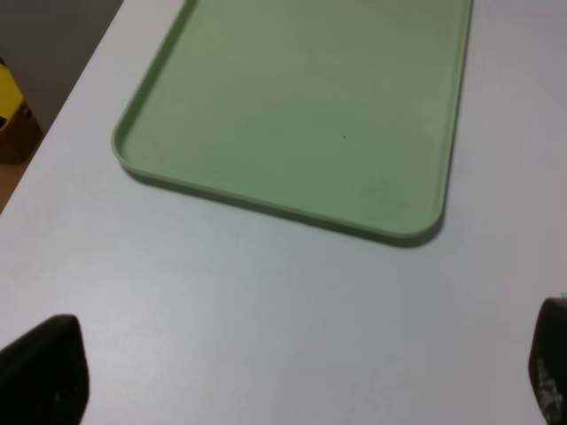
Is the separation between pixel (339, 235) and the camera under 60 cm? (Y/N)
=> Y
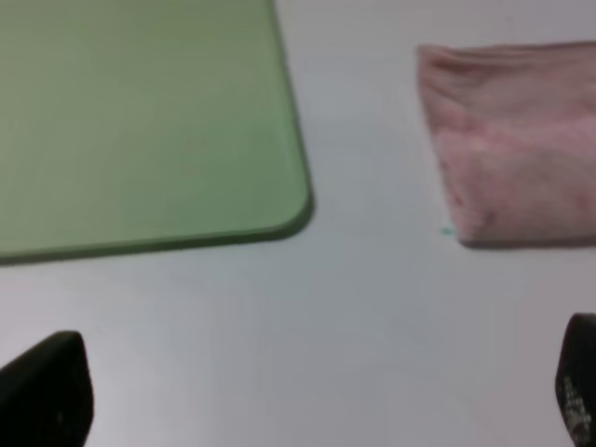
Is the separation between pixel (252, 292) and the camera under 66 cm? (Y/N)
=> Y
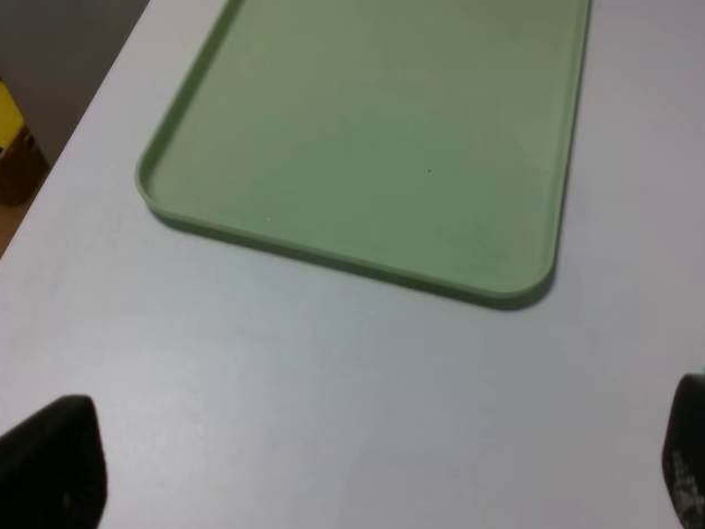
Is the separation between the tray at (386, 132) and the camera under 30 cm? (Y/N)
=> N
